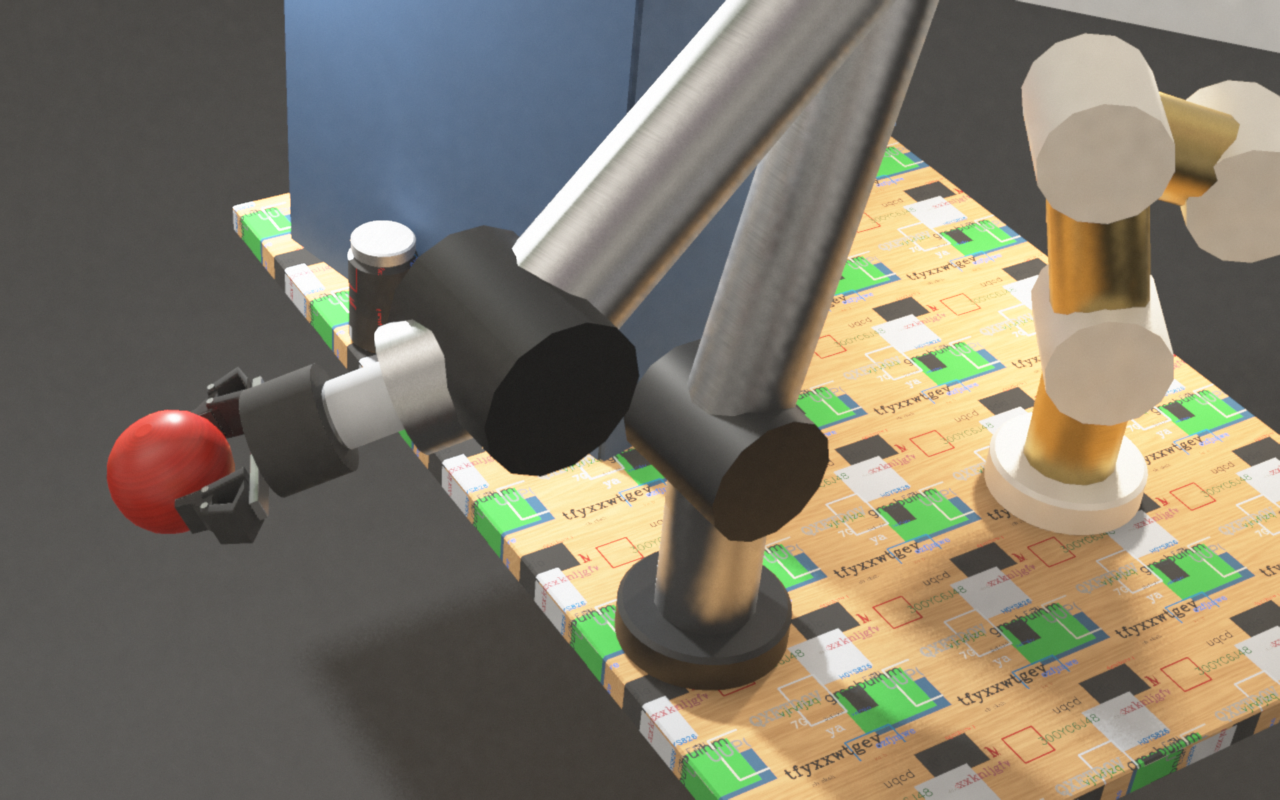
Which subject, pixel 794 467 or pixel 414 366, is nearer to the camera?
pixel 414 366

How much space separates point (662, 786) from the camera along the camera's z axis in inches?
95.33

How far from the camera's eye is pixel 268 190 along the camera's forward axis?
3376 millimetres

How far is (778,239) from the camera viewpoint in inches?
56.11

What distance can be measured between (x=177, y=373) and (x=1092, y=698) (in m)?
1.70

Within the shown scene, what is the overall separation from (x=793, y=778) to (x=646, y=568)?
216mm

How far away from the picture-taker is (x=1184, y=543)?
1.79m

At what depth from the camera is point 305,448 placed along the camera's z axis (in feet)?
4.01

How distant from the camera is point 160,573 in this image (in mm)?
2642

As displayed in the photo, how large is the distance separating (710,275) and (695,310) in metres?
0.03

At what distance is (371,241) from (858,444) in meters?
0.47

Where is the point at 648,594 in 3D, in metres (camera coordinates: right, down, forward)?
(0.007, 0.152, 1.639)

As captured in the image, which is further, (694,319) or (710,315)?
(694,319)

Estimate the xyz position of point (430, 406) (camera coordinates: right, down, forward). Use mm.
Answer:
(-120, 4, 1210)

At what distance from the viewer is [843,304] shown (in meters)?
2.04

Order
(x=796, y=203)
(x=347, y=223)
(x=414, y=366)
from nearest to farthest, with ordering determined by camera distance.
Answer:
(x=414, y=366)
(x=796, y=203)
(x=347, y=223)

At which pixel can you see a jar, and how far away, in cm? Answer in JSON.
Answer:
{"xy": [376, 276], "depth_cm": 186.4}

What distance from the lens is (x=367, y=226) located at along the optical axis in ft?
6.19
